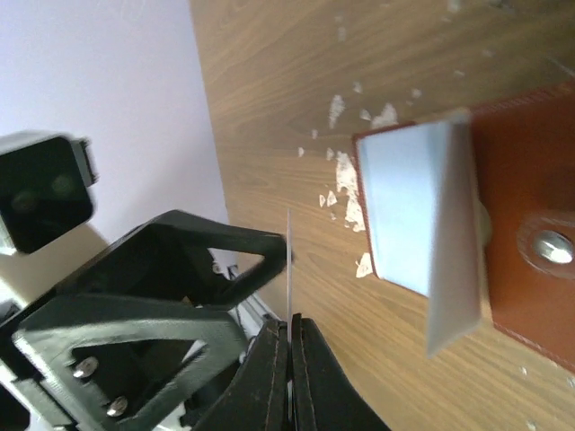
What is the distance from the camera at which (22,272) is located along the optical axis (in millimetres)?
145

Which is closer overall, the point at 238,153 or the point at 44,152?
the point at 44,152

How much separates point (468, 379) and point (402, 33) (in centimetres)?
19.7

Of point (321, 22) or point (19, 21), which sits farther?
point (19, 21)

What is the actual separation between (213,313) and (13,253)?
0.094 m

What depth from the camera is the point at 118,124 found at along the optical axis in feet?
2.011

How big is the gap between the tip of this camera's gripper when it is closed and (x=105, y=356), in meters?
0.084

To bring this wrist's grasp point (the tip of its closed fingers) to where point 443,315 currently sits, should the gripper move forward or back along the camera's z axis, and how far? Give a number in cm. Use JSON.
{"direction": "forward", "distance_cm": 4.9}

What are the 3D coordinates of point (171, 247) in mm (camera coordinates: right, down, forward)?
(-63, 16, 189)

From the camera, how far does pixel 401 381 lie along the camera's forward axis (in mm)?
263

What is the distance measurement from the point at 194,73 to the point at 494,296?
2.065 feet

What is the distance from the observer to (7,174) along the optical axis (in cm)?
13.3

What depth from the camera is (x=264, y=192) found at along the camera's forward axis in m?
0.451

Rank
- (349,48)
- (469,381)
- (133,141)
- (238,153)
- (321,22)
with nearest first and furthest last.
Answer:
1. (469,381)
2. (349,48)
3. (321,22)
4. (238,153)
5. (133,141)

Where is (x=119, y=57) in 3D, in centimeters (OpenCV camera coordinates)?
(-29.0, -27.3, 59.7)

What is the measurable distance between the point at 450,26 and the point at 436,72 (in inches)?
0.81

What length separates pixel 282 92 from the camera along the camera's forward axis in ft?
1.109

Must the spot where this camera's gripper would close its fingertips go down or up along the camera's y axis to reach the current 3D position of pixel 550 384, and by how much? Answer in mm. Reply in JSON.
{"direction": "down", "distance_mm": 42}

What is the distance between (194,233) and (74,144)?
67mm

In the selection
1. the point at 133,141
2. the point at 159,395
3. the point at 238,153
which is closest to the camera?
the point at 159,395

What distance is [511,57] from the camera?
0.458 feet

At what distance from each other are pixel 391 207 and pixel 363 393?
0.205 meters

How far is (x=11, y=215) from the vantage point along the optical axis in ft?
0.446

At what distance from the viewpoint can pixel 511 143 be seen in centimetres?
14.1

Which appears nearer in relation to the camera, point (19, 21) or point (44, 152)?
point (44, 152)

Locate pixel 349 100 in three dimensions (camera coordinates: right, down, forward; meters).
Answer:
(0.042, -0.082, 0.245)

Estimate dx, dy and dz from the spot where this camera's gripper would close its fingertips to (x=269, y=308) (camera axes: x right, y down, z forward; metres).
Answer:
(-0.032, 0.112, 0.462)
